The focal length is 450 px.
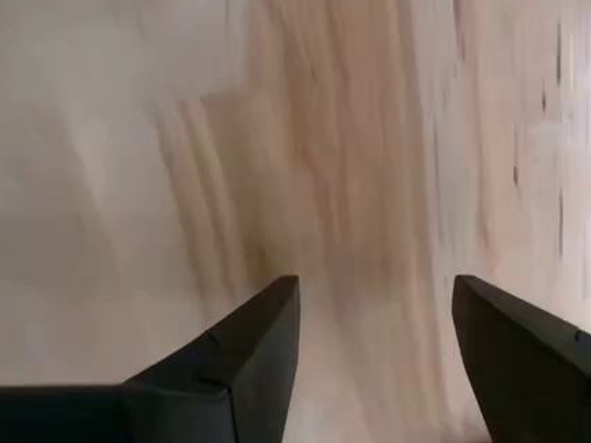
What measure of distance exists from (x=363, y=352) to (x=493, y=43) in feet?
0.302

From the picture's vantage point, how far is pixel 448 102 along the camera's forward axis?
4.35 inches

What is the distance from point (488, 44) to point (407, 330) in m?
0.082

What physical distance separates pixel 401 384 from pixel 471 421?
32mm

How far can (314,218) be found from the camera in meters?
0.117

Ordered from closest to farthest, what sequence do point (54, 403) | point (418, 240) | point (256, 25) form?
point (54, 403), point (256, 25), point (418, 240)

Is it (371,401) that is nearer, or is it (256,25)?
(256,25)

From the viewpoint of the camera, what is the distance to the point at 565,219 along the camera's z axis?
0.407 feet

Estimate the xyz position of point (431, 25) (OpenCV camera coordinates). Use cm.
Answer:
(3.3, -4.7, 10.4)

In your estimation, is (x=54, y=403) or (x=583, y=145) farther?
(x=583, y=145)

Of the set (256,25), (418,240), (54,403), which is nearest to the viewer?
(54,403)

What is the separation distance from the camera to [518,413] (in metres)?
0.072

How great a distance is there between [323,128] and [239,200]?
27mm

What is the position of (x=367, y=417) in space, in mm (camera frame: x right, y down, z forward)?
(23, 62, 139)

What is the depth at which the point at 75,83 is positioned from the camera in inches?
4.01

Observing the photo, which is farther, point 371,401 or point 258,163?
point 371,401

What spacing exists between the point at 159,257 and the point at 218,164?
0.028 metres

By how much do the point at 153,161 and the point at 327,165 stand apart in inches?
1.63

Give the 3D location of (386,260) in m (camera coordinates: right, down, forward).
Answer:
(0.025, 0.011, 0.123)

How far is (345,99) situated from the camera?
0.108m

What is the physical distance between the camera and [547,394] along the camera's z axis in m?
0.064

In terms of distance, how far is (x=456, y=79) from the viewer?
0.109m

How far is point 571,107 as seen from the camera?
11.4 cm
